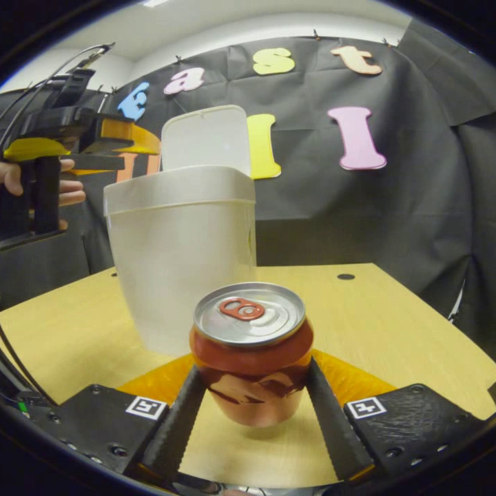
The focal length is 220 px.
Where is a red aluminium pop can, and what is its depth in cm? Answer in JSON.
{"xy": [251, 339], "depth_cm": 9.3}
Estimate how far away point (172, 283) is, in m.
0.273
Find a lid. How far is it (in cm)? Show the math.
Pixel: (251, 312)
Edges: (194, 314), (304, 314)
Apparent size = 304 − 194 = 110 px
Physical size ≈ 5.9 cm
Distance from the camera = focal length × physical size / apparent size = 220 × 5.9 / 110 = 11.8 cm
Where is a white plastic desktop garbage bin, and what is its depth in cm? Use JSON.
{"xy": [180, 211], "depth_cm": 24.1}
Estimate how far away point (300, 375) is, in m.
0.104
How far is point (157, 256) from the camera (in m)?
0.263
